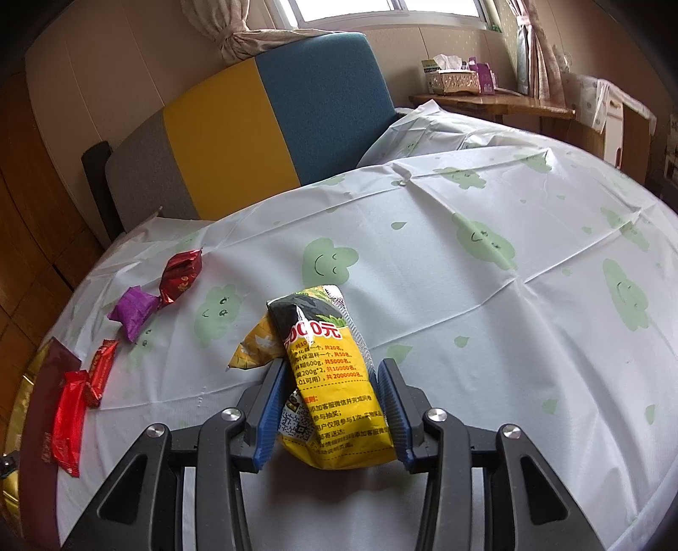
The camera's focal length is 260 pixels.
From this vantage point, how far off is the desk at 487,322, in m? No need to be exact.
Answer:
0.12
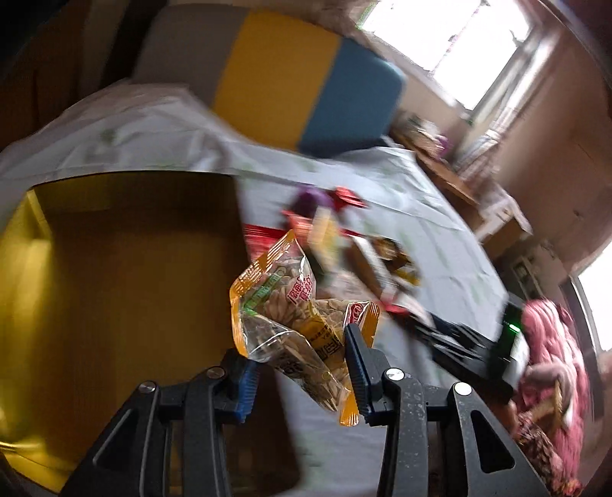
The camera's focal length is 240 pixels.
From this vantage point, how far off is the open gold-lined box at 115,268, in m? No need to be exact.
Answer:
0.17
